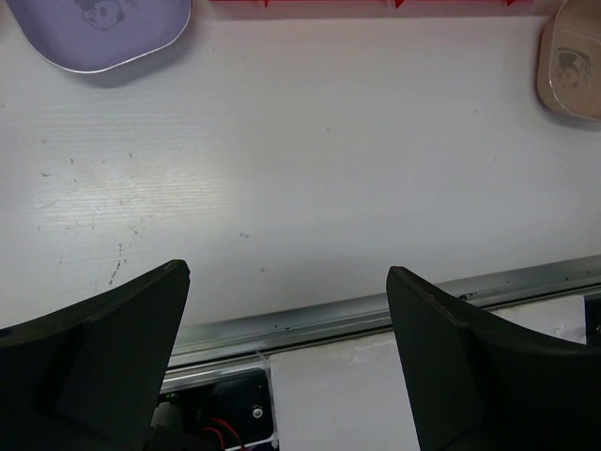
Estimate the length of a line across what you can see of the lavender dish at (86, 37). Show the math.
Actual size ≈ 12.5 cm
Edges: (25, 36), (178, 36)
Size in pixels = 178 − 25 = 153 px
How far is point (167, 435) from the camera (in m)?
0.255
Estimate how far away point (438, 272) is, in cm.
42.5
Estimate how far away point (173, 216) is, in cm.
35.9
